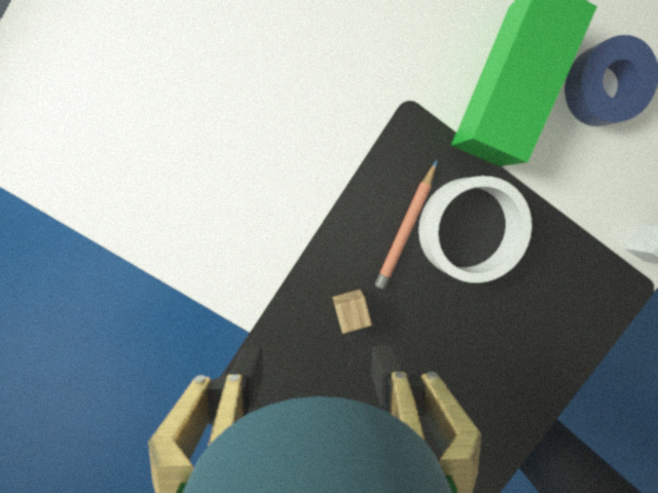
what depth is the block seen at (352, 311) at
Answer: about 291mm
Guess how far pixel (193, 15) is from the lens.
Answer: about 271mm
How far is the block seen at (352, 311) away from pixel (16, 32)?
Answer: about 348mm
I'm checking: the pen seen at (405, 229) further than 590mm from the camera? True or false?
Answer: false
